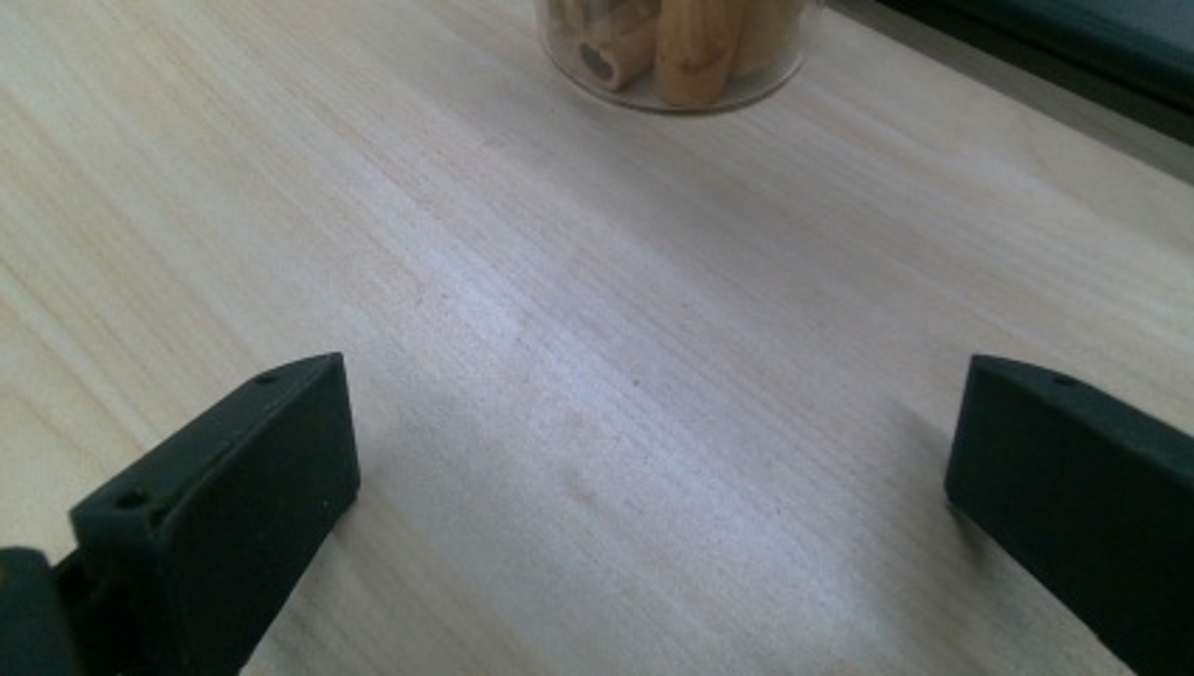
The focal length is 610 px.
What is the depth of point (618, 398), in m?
0.103
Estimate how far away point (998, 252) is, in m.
0.117
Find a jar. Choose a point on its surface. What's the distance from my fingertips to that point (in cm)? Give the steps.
Where the fingertips would meet: pixel (644, 373), depth ≈ 11.2 cm
Jar: pixel (665, 54), depth ≈ 12.1 cm
Forward = object depth − fingertip depth = 12.1 − 11.2 = 0.9 cm
Right of the fingertips ≈ 0.5 cm
Down from the fingertips ≈ -6.2 cm
Straight-line distance = √(forward² + right² + down²) = √(0.9² + 0.5² + (-6.2)²) = 6.3 cm
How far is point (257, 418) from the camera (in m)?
0.063
